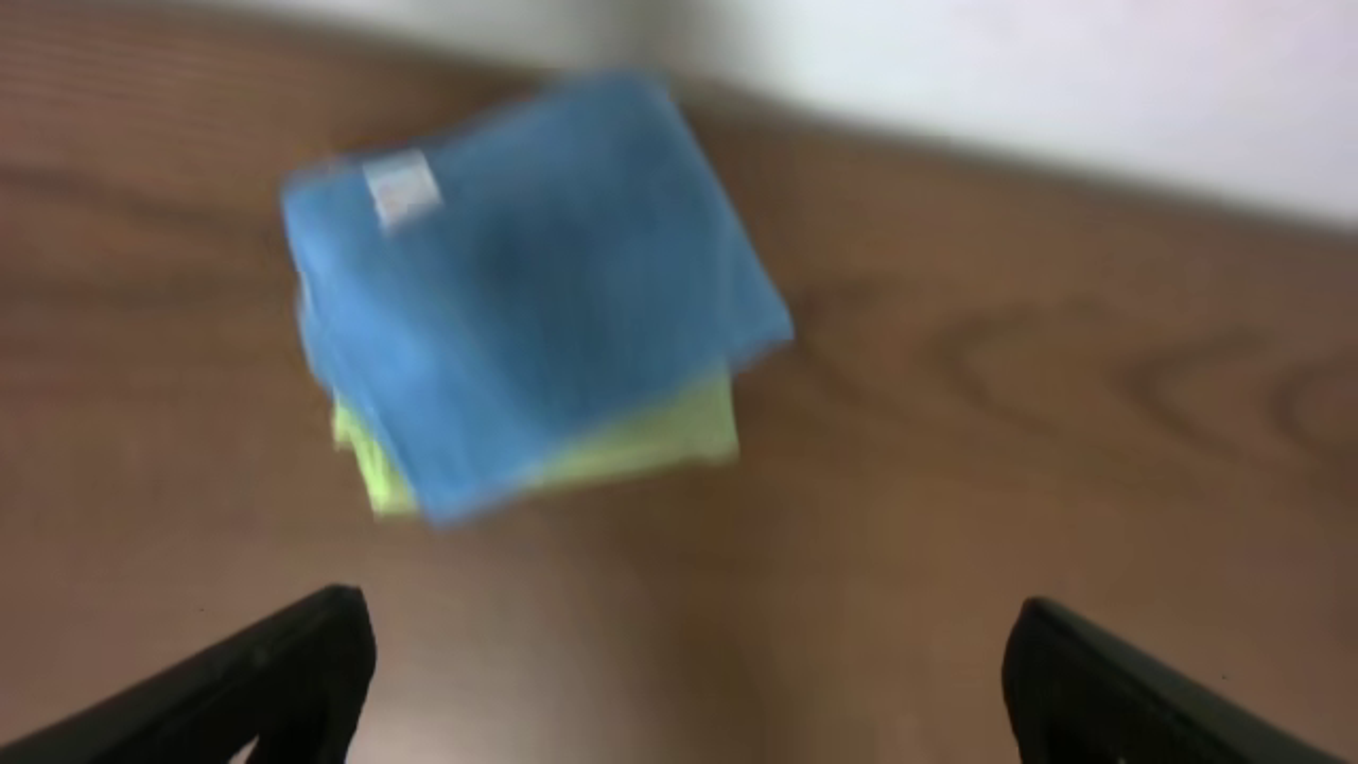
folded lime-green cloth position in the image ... (637, 442)
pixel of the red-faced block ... Red-faced block not found.
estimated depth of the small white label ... 8.8in.
